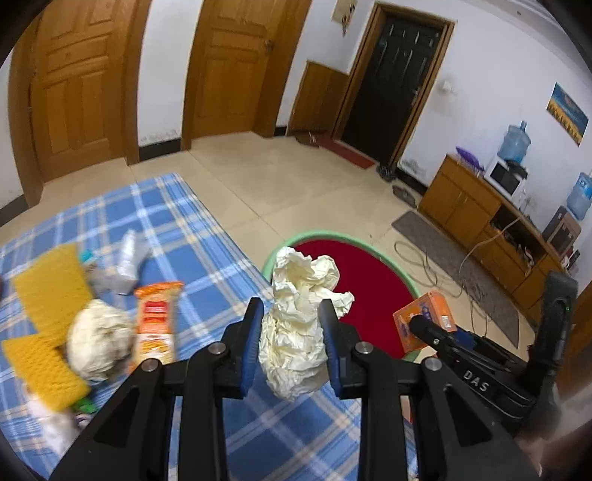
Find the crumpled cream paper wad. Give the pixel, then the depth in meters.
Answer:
(300, 319), 0.106 meters

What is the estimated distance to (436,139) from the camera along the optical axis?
1.831 metres

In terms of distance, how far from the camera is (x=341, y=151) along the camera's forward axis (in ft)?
7.986

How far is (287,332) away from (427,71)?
108.85 inches

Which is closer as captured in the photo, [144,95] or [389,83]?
[144,95]

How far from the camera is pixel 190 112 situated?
55.41 inches

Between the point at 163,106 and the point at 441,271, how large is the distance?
2202 mm

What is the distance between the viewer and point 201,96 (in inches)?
60.39

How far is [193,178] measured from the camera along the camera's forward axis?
53.24 inches

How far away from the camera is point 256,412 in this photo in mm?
152

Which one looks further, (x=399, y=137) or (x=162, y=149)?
(x=399, y=137)

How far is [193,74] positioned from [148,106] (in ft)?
1.281

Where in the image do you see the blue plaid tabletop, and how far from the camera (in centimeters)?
(207, 238), 28.1 centimeters

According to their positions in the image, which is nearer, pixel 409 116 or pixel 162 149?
pixel 162 149

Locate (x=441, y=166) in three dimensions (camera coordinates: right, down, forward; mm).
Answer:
(1149, -588, 1482)

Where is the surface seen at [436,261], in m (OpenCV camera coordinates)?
(0.956, 0.136, 1.349)

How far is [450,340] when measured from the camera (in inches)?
5.39

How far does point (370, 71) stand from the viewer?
2.100m

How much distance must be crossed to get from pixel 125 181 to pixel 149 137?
0.389 meters
